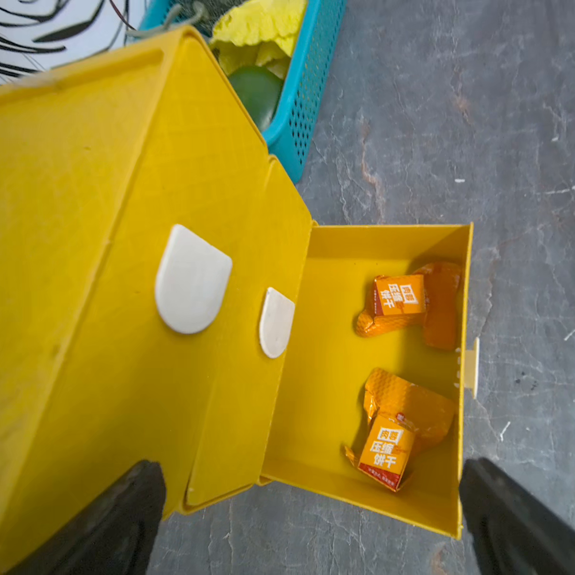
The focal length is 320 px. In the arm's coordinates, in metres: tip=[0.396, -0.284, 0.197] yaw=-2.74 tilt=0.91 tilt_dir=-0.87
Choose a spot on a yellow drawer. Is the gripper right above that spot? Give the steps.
Yellow drawer: pixel (27, 378)
Where the gripper would land: (389, 446)
Gap right in the image ≈ -0.085 m
Gap up in the image ≈ 0.027 m
Image right, in the arm's axes = (cos(yaw), sin(yaw)) = (cos(-2.74), sin(-2.74)) = (-0.920, -0.391)
Image up, in the arm's axes = (-sin(yaw), cos(yaw)) = (0.391, -0.920)
Move = gap right * image right + gap up * image up = -0.085 * (-0.920, -0.391) + 0.027 * (0.391, -0.920) = (0.089, 0.008) m
Goal = tip + move = (0.396, -0.284) + (0.089, 0.008) = (0.485, -0.276) m
Length of the move = sqrt(0.089^2 + 0.008^2) = 0.089 m
Lined up (within 0.02 m)? 0.089 >= 0.02, so no
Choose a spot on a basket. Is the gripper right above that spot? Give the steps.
Basket: pixel (318, 54)
Where the gripper would land: (389, 446)
Gap right in the image ≈ -0.034 m
Gap up in the image ≈ 0.368 m
Image right, in the arm's axes = (cos(yaw), sin(yaw)) = (cos(-2.74), sin(-2.74)) = (-0.920, -0.391)
Image up, in the arm's axes = (-sin(yaw), cos(yaw)) = (0.391, -0.920)
Move = gap right * image right + gap up * image up = -0.034 * (-0.920, -0.391) + 0.368 * (0.391, -0.920) = (0.175, -0.325) m
Goal = tip + move = (0.396, -0.284) + (0.175, -0.325) = (0.571, -0.609) m
Length of the move = sqrt(0.175^2 + (-0.325)^2) = 0.369 m
Lined up (within 0.02 m)? 0.369 >= 0.02, so no
